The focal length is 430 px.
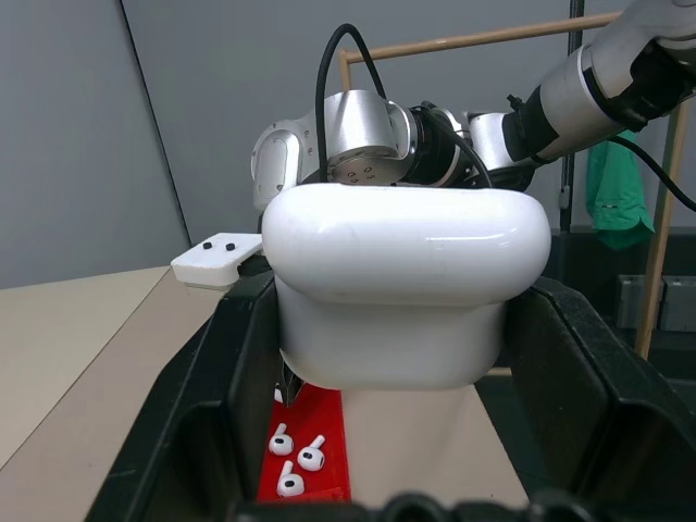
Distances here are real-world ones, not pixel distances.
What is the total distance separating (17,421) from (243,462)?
17.25 inches

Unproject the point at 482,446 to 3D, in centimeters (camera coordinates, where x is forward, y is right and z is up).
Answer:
(28.4, 9.0, -12.2)

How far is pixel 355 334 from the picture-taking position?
0.09m

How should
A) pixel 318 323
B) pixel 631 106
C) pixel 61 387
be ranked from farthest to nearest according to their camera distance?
pixel 61 387, pixel 631 106, pixel 318 323

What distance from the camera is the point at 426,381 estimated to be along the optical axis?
92mm

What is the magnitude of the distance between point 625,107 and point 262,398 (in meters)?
0.30

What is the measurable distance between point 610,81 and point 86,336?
1.923 ft

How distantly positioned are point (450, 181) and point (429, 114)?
0.06 m

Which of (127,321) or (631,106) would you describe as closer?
(631,106)

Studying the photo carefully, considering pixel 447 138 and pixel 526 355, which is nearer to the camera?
pixel 526 355

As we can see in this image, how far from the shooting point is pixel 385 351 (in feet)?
0.29

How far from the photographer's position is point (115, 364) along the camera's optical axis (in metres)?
0.45

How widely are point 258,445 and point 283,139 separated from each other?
254 millimetres

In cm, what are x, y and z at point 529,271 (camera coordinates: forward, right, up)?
(7.4, 3.2, -0.1)

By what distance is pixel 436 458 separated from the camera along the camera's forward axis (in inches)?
11.06

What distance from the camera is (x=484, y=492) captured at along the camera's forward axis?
25.3 cm

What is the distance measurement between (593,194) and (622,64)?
0.79 meters

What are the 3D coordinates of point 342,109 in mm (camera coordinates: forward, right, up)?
(280, -4, 103)

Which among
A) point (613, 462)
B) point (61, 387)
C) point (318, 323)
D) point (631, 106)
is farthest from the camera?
point (61, 387)

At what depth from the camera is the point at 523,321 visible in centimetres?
8.4

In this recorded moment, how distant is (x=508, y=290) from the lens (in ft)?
0.25

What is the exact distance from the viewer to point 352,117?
0.914 ft

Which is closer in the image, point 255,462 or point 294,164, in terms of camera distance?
point 255,462
